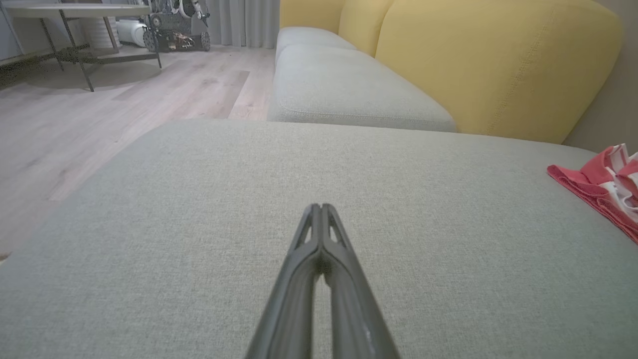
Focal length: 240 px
Q: Work out how far the point at (58, 255) is from the camera's viewpoint.
A: 0.215 m.
Q: Work out how far the point at (302, 187) is from the camera's viewpoint.
A: 0.304 m.
Q: Work out how far the point at (50, 73) is from the camera's viewpoint.
A: 1.719 m.
